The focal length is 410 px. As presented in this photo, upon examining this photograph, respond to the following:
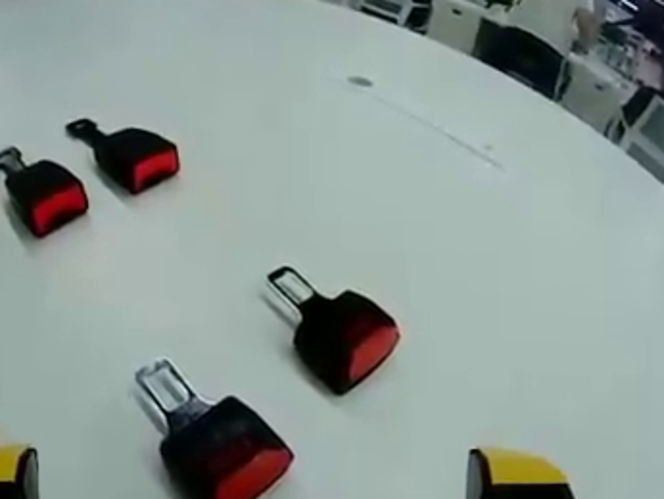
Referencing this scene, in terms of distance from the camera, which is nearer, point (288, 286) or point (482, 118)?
point (288, 286)

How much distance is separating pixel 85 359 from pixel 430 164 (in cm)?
42.0

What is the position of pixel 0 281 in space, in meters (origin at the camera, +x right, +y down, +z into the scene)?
(-0.225, 0.018, 0.214)

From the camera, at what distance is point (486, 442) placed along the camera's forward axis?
230mm

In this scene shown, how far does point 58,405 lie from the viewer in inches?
6.76

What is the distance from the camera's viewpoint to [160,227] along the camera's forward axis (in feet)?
0.954

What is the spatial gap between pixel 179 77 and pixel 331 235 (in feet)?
1.191

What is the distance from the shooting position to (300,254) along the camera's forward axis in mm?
306

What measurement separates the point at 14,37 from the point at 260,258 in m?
0.874

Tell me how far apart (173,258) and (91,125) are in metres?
0.217

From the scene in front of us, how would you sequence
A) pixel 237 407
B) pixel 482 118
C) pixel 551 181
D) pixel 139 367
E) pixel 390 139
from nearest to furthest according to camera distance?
1. pixel 237 407
2. pixel 139 367
3. pixel 390 139
4. pixel 551 181
5. pixel 482 118

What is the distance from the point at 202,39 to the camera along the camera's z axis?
2.178ft

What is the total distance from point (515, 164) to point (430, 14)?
251.1 cm

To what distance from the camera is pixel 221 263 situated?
27.9 cm

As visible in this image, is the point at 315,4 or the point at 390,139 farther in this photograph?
the point at 315,4

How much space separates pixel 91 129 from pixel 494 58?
2.499m

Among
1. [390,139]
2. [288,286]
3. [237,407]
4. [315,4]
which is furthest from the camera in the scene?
[315,4]

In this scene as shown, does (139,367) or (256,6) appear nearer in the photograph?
(139,367)

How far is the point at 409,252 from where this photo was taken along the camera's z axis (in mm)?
343

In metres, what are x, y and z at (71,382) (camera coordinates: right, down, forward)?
(-0.141, 0.074, 0.184)

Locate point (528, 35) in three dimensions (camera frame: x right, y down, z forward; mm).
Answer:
(1247, -1262, 2001)

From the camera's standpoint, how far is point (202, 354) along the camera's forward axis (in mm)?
224

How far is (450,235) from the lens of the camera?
379 millimetres
